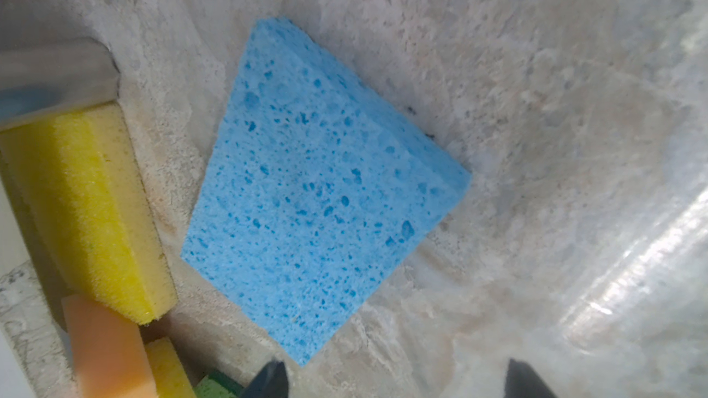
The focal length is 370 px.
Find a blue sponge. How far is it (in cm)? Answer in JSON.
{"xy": [319, 191], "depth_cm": 12.3}
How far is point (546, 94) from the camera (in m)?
0.095
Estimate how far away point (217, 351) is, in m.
0.229
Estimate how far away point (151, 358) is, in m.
0.231
